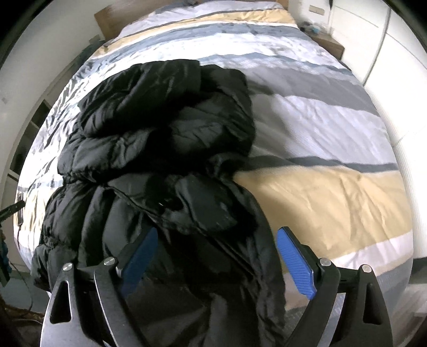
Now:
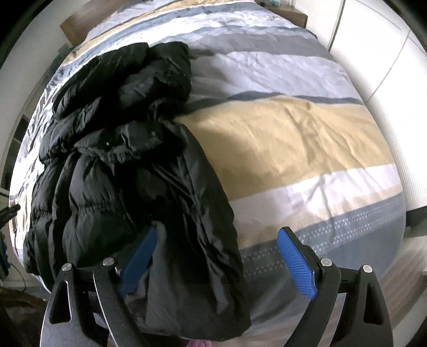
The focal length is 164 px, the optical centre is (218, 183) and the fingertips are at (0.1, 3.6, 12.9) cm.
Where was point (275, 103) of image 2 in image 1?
[332, 173]
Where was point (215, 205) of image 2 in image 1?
[279, 291]
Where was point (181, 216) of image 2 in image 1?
[238, 287]
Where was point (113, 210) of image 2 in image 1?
[169, 280]
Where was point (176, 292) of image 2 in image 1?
out of view
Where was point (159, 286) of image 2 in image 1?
out of view
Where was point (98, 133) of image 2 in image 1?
[144, 179]
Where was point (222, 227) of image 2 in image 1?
[280, 305]
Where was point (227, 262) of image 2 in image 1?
[278, 331]
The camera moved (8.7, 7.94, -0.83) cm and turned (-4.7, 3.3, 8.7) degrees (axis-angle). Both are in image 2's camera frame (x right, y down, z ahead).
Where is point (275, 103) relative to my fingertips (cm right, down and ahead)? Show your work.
Same point in image 1: (332, 173)
Lens distortion: too large to triangulate
Estimated depth ≈ 27.3 cm
Right of the camera ≈ 11.0 cm
Down from the camera ≈ -15.1 cm
From the fingertips = (right, down, depth) - fingertips = (11.0, -15.1, 27.3) - (0.1, 3.6, 12.9) = (10.9, -18.7, 14.4) cm
Between the fingers? no
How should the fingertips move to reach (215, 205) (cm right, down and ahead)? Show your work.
Same point in image 1: (279, 291)
Lens distortion: too large to triangulate
Estimated depth ≈ 19.1 cm
Right of the camera = (x - centre x) × depth / focal length = (215 - 218) × 19.1 / 164 = -0.3 cm
Down from the camera = (y - centre y) × depth / focal length = (205 - 183) × 19.1 / 164 = 2.6 cm
From the fingertips = (right, down, depth) - fingertips = (-0.3, 2.6, 19.1) - (0.1, 3.6, 12.9) = (-0.4, -1.0, 6.2) cm
Between the fingers? no
